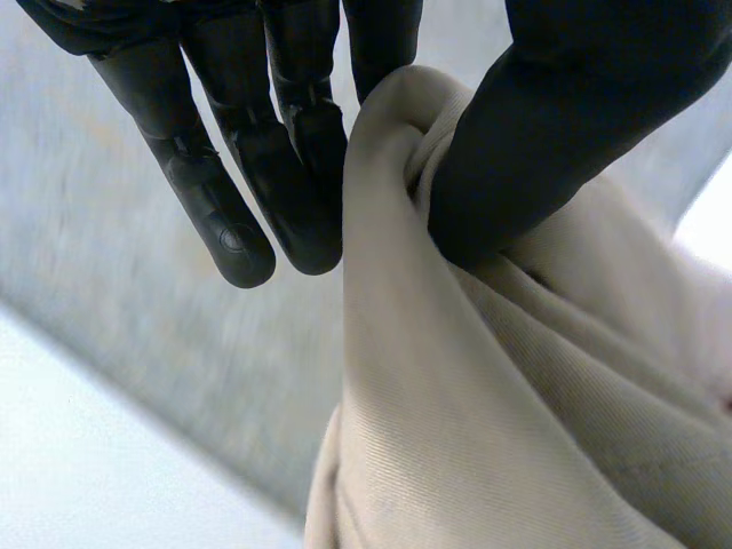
From where this photo was taken, how far away is the spot at (644, 159)? 0.526 m, roughly.
Along the viewing direction, how far away is the spot at (685, 119)? Its depth is about 0.529 m.
How do the spot at (117, 490) and the spot at (111, 261) compare, which is closer to the camera? The spot at (117, 490) is in front.
camera to the spot at (347, 104) distance pls About 0.509 m from the camera.
So how far away from us is the spot at (693, 118) in this picture? Approximately 0.529 m.
How far is the spot at (117, 490) to the spot at (644, 159)? About 0.662 m.
For this image, determine the depth of the spot at (93, 165). About 0.497 m from the camera.
What's the straight distance from the spot at (693, 118) over to the spot at (111, 261)? Roughly 0.696 m in a straight line.
